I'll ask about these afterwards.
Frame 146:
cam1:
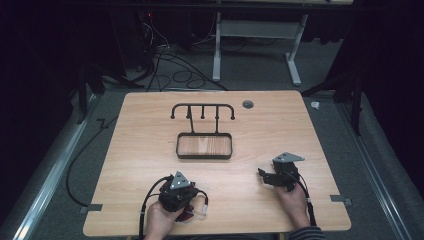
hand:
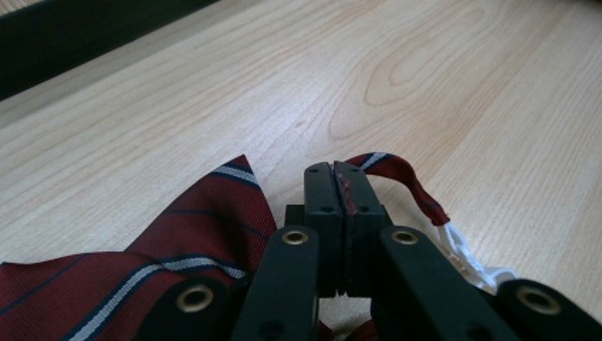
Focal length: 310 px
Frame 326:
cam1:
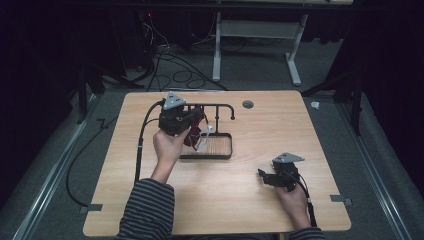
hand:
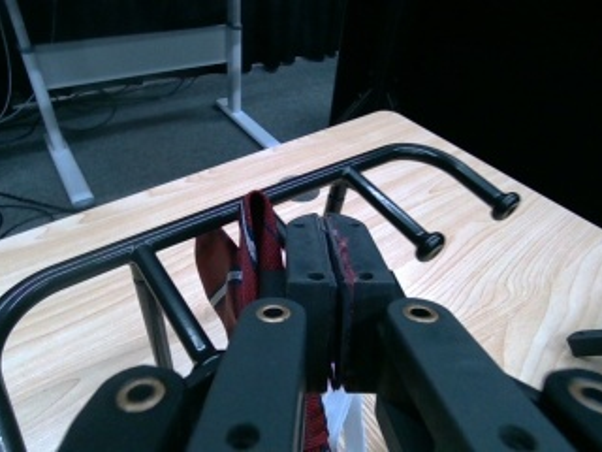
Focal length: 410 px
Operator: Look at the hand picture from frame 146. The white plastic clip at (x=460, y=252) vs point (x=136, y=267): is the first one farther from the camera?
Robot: Yes
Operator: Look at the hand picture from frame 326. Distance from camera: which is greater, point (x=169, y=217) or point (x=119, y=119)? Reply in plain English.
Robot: As for point (x=169, y=217) and point (x=119, y=119), the farther away is point (x=119, y=119).
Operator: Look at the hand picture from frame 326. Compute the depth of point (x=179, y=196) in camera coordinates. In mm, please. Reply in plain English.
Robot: The distance between the lens and point (x=179, y=196) is 432 mm.
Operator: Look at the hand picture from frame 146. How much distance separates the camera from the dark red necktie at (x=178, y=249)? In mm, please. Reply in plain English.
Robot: The photo places the dark red necktie at (x=178, y=249) at a depth of 92 mm.
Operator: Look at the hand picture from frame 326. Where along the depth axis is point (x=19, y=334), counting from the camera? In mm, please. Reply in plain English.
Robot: Point (x=19, y=334) is at a depth of 298 mm.
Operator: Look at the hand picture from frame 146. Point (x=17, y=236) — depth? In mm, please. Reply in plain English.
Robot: Point (x=17, y=236) appears at a camera distance of 109 mm.
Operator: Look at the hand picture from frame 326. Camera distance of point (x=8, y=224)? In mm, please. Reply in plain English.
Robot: The distance from the camera to point (x=8, y=224) is 1212 mm.
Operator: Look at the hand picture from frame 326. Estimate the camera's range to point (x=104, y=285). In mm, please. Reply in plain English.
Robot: The range from the camera to point (x=104, y=285) is 339 mm.
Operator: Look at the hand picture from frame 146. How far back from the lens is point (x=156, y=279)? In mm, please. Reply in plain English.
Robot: The distance between the lens and point (x=156, y=279) is 83 mm.
